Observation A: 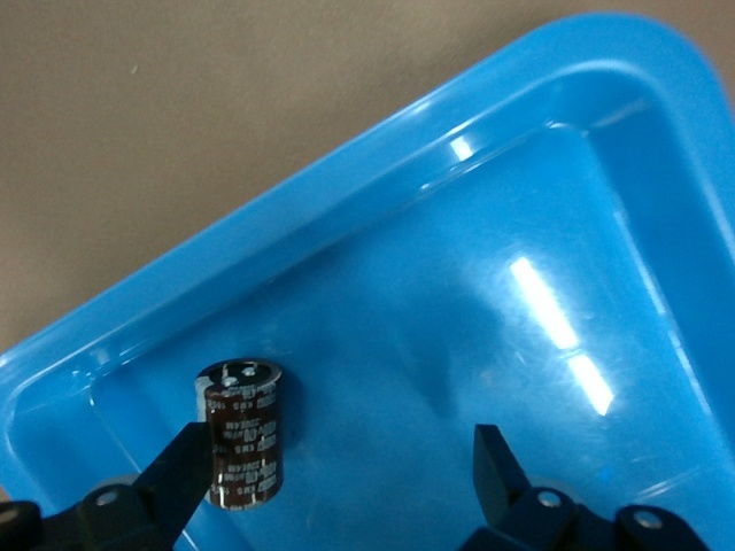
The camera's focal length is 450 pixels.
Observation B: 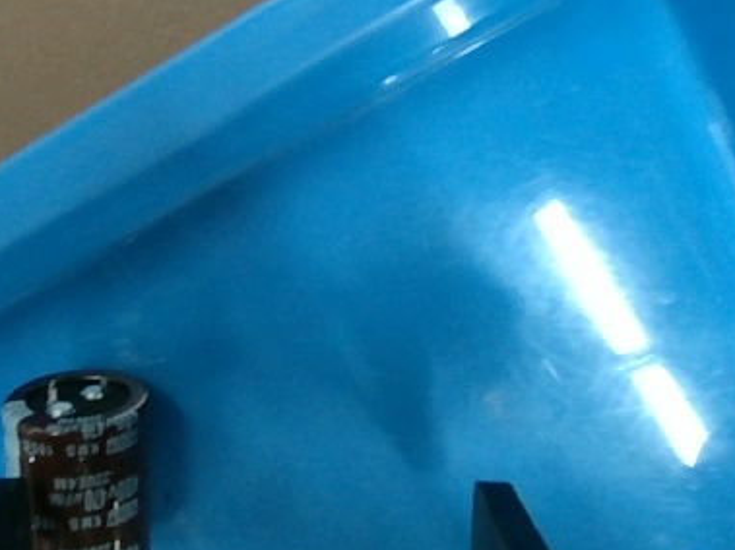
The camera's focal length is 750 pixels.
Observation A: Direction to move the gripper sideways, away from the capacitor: right.
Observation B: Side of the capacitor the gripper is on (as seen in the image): right
